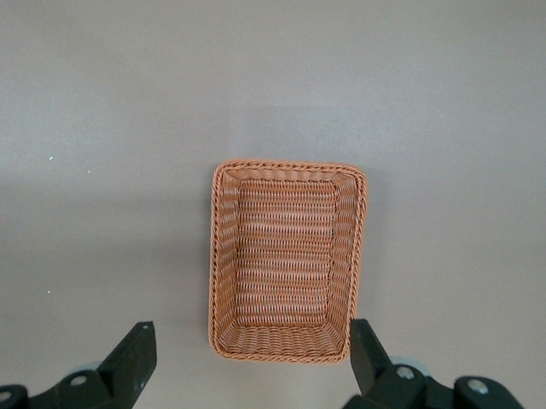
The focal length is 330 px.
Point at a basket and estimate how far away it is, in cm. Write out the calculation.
Position in the image: (287, 225)
Edges: (281, 361), (290, 162)
Size in pixels = sqrt((290 - 281)**2 + (361 - 162)**2) = 199 px
Physical size ~ 33.1 cm
Distance = focal length * physical size / size in pixels = 330 * 33.1 / 199 = 54.9 cm
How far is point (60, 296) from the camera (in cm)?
60.7
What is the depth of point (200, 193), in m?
0.58
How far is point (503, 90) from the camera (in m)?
0.55
